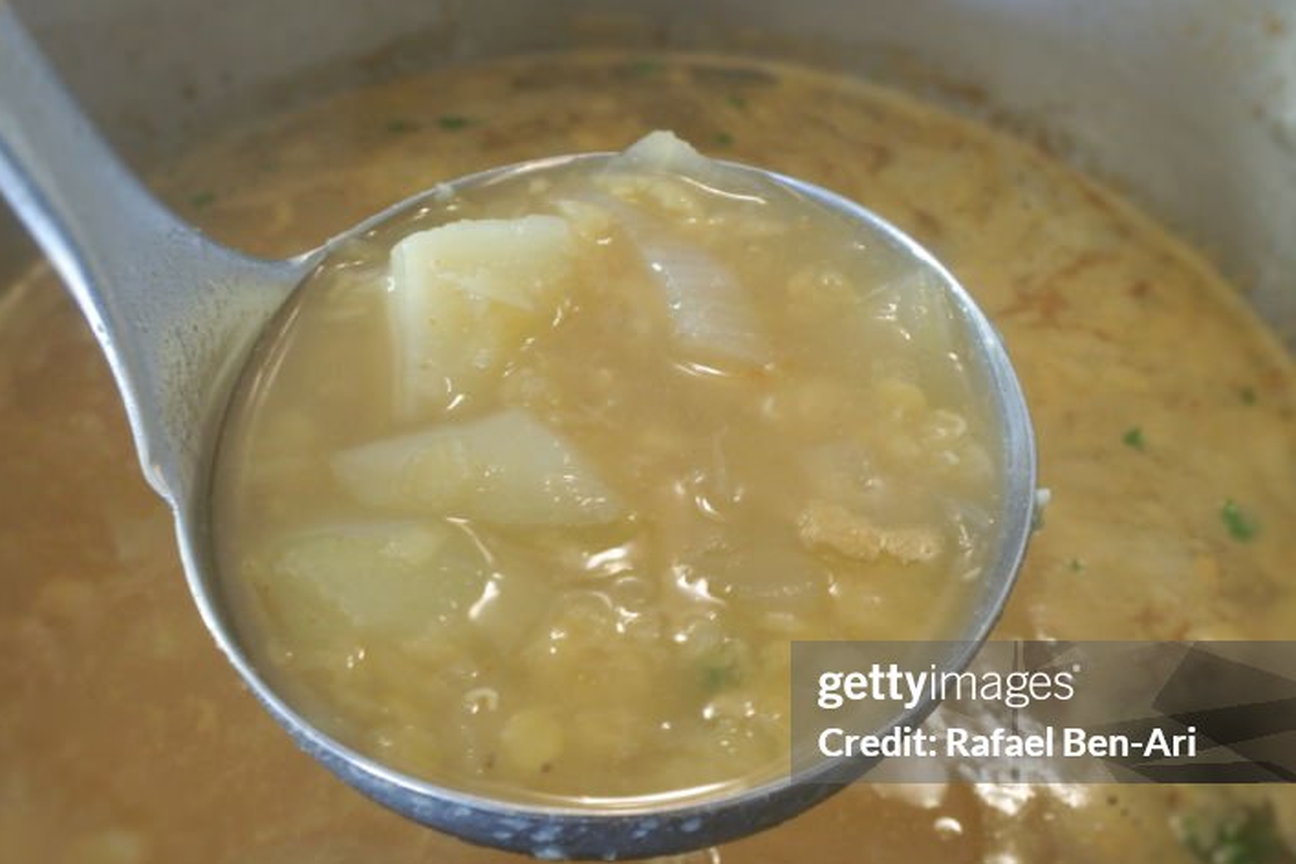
The segment joining the chopped parsley seen at [1238, 842] and the white potato piece seen at [480, 476] has a length of 11 cm.
The estimate for the length of the white potato piece seen at [480, 476] is 4 cm.
From the lens, the chopped parsley seen at [1238, 842] is about 26 cm away.
The white potato piece seen at [480, 476] is at a depth of 23 cm.
